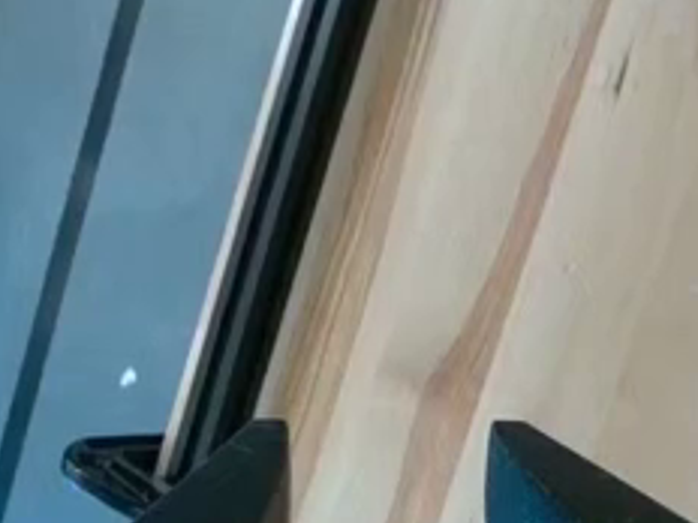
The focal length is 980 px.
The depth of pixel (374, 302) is 14.4 inches.
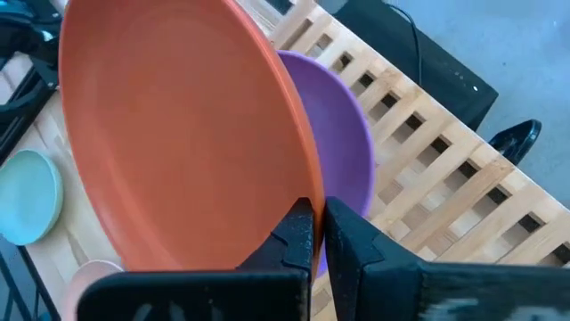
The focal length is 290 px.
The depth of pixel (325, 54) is 10.3 inches.
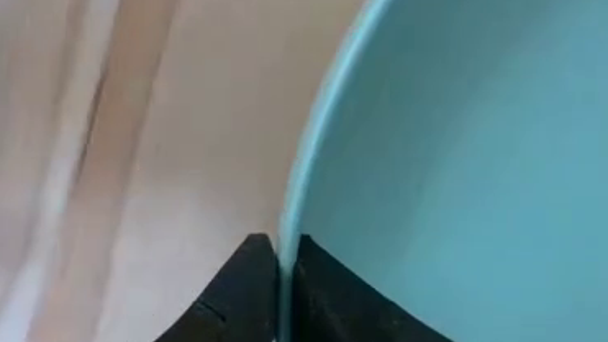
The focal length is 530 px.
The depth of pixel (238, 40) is 4.9 inches.
